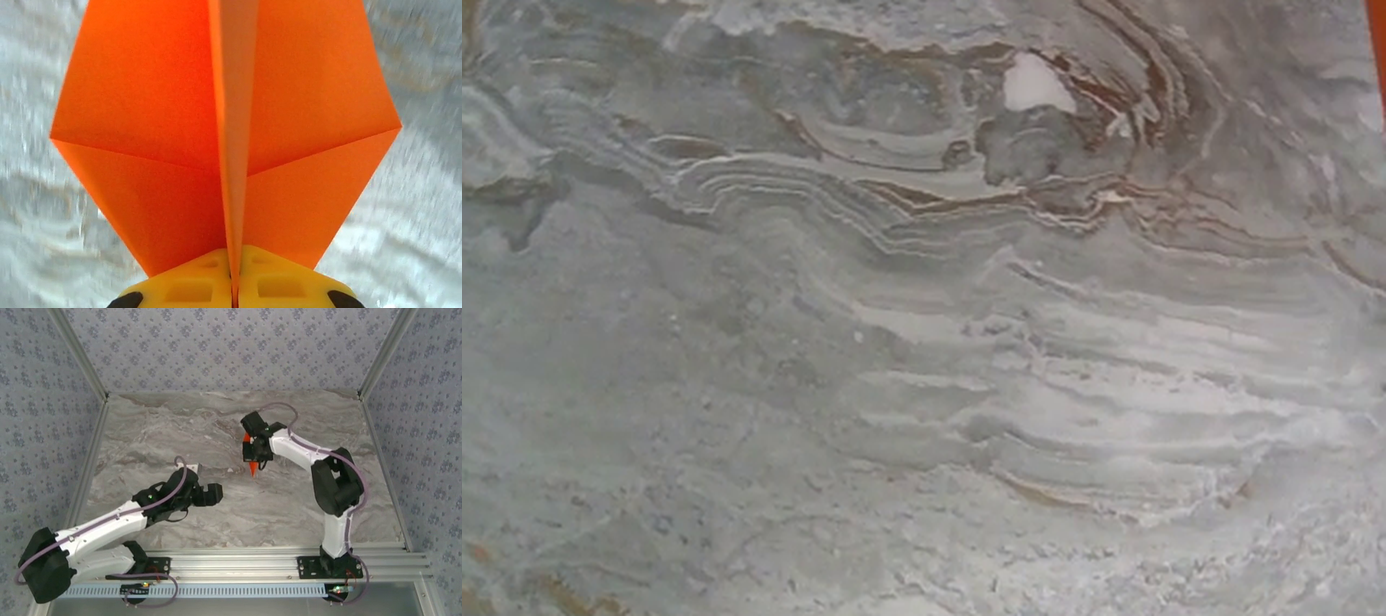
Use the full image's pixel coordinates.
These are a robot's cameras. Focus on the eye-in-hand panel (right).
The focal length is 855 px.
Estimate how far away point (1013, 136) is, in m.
0.231
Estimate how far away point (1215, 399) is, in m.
0.244
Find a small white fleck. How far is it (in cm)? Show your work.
Pixel: (1035, 81)
Opposite edges: (1002, 81), (1062, 84)
Apparent span = sqrt((1062 - 1002)^2 + (84 - 81)^2) = 60 px
True span ≈ 1.7 cm
Distance = focal length * true span / apparent span = 855 * 1.7 / 60 = 24.2 cm
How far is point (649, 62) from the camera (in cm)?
19.4
